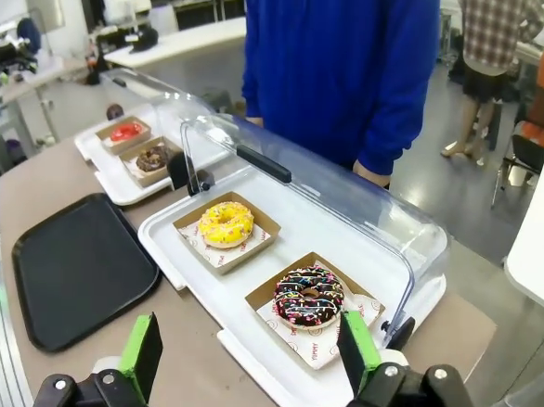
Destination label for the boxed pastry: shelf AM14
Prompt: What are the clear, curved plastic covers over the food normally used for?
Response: Protecting and displaying food

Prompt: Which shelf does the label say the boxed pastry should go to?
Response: The label says it should go to shelf AM14.

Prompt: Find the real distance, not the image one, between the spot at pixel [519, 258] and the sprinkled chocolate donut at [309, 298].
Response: 40.4 centimeters.

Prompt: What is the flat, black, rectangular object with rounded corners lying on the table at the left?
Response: A serving tray

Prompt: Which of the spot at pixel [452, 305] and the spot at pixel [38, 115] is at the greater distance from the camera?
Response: The spot at pixel [38, 115].

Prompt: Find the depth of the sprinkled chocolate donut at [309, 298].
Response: 42.4 centimeters.

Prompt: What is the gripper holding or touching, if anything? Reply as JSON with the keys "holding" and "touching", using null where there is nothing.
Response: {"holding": null, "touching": null}

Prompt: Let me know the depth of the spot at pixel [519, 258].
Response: 48.4 centimeters.

